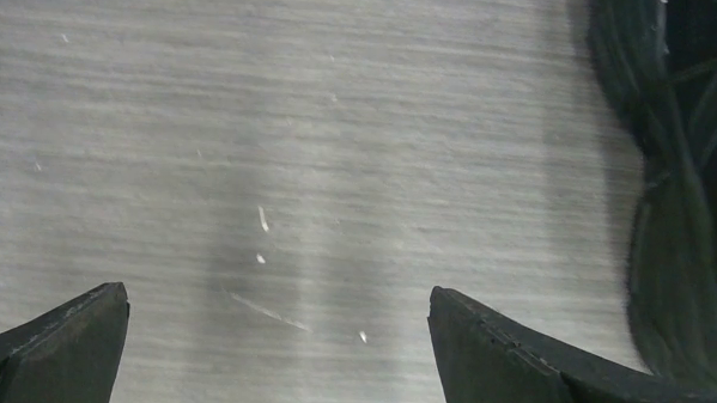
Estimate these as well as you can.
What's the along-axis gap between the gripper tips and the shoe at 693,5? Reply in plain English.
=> Ignoring sideways offset, the shoe at 693,5 is ahead of the fingertips along the gripper's pointing direction by 100 mm.
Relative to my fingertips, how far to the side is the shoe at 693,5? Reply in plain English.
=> Lining my fingers up with the shoe at 693,5 takes a sideways move of 150 mm to the right.
